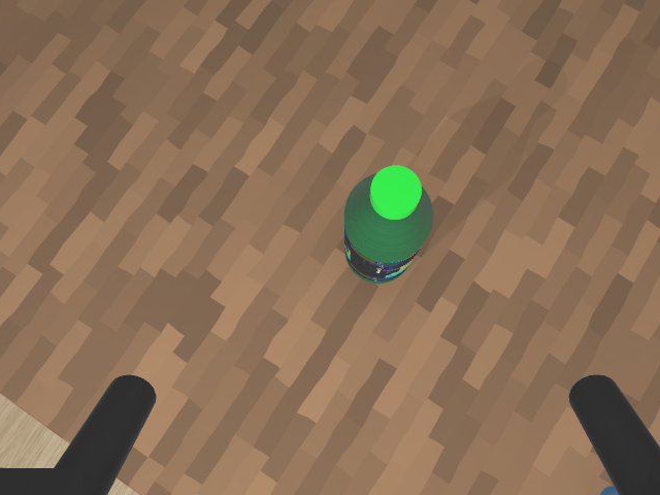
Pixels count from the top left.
Query: Would you say pixel (x=237, y=66) is behind the bottle located at (x=386, y=224), depth-wise, from the camera's view? Yes or no?
Result: Yes
Query: What is the distance between the camera and pixel (x=133, y=329)? [m]
Result: Approximately 0.515 m
Query: Can you tell if pixel (x=13, y=14) is closer to the camera than pixel (x=336, y=440)? Yes or no?
Result: No
Query: What distance separates the bottle located at (x=386, y=224) from pixel (x=237, y=66)? [m]
Result: Approximately 0.291 m
Query: What depth does the camera see pixel (x=30, y=198) at? [m]
Result: Approximately 0.541 m
Query: Is pixel (x=397, y=71) less than 1 m away from where the picture was taken? Yes or no?
Result: Yes
